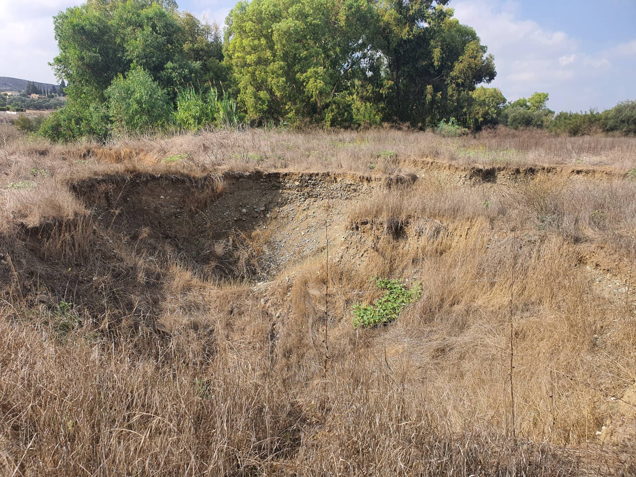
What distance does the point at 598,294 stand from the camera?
5.20 m

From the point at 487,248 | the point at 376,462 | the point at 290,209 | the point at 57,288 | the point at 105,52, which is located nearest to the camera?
the point at 376,462

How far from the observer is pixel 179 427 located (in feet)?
7.80

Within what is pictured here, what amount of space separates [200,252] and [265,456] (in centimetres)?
536

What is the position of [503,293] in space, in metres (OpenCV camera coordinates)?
(2.88, 0.86, 5.61)

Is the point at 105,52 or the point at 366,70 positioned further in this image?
the point at 366,70

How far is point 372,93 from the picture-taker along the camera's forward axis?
1872 centimetres

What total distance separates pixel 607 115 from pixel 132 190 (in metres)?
22.9

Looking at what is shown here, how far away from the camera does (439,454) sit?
225cm

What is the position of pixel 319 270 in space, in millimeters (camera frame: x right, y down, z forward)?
(26, 581, 6562)

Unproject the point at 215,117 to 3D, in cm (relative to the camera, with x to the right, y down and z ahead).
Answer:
(-353, -417, 1251)

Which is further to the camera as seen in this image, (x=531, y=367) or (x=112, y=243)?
(x=112, y=243)

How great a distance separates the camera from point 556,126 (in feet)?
62.4

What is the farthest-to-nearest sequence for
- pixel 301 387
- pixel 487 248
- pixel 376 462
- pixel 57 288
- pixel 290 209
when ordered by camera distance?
pixel 290 209 → pixel 487 248 → pixel 57 288 → pixel 301 387 → pixel 376 462

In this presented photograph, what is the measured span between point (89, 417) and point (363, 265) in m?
4.97

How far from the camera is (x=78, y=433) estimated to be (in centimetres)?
220

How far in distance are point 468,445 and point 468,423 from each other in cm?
45

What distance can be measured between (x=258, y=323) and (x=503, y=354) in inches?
134

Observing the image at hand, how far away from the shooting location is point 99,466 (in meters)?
1.98

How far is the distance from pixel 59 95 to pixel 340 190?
62.7 meters

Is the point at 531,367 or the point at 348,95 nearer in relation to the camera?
the point at 531,367

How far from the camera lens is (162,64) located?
16281 millimetres

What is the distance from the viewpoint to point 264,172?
840 centimetres
